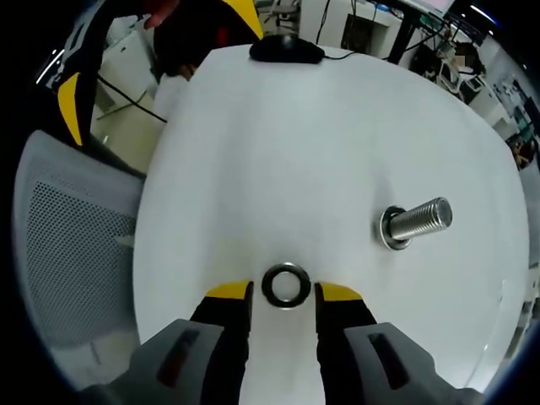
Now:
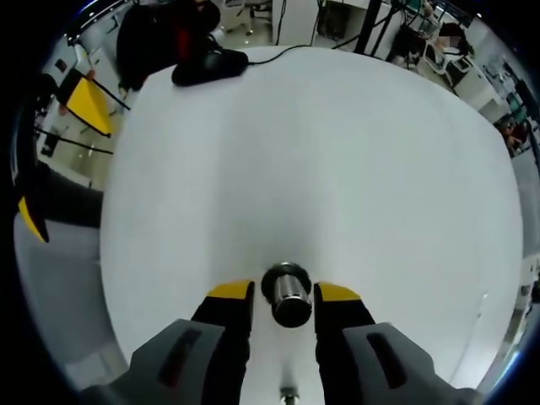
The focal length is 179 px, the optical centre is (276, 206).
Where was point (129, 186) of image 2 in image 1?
[204, 134]
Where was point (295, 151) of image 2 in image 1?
[380, 128]
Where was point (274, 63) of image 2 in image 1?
[344, 61]
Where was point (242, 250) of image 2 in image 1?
[352, 199]
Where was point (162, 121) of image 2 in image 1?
[245, 83]
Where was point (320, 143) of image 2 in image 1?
[395, 126]
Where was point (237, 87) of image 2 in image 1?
[320, 72]
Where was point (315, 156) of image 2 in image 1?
[394, 135]
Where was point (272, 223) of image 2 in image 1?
[374, 178]
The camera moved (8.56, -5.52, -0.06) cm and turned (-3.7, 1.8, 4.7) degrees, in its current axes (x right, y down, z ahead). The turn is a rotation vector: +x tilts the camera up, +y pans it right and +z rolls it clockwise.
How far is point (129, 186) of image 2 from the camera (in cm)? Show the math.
In image 1: (204, 134)
Lens distortion: too large to triangulate
Estimated depth ≈ 15.6 cm
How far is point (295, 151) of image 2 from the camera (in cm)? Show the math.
In image 1: (380, 128)
Lens distortion: too large to triangulate
Estimated depth ≈ 15.9 cm
